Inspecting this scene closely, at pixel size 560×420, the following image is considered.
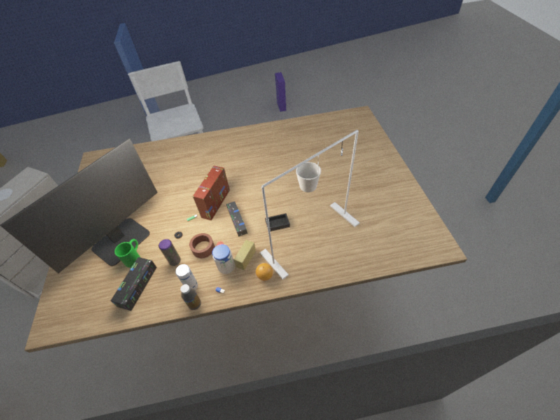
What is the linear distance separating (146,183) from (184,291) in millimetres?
563

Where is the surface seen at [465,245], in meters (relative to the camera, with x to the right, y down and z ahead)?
(1.367, 0.261, 2.404)

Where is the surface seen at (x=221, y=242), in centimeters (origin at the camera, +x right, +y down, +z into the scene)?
(-25.1, 14.0, 139.9)

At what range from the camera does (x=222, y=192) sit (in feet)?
5.13

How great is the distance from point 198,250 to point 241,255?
0.19m

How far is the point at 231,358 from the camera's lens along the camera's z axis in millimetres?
2001

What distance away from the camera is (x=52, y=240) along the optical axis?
1.20 meters

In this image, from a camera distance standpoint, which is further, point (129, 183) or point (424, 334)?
point (424, 334)

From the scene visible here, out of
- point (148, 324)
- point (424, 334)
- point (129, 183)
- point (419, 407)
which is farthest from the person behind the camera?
point (424, 334)

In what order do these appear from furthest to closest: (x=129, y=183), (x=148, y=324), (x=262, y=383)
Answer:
(x=129, y=183) > (x=148, y=324) > (x=262, y=383)

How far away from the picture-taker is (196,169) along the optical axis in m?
1.76

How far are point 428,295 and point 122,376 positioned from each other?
200.2 centimetres

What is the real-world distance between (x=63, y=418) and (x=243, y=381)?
103.5 cm

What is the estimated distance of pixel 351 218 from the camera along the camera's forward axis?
4.841 ft

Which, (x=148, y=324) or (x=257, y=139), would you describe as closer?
(x=148, y=324)

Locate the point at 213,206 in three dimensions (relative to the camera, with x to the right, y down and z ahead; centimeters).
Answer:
(-31.0, -1.5, 151.0)

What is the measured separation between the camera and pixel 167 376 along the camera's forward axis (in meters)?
1.95

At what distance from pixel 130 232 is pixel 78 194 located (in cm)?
33.8

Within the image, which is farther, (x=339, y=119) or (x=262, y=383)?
(x=339, y=119)

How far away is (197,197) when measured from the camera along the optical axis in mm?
1415

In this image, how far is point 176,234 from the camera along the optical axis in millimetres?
1476

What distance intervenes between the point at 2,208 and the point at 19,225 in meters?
1.24

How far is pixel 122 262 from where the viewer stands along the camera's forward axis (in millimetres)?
1362
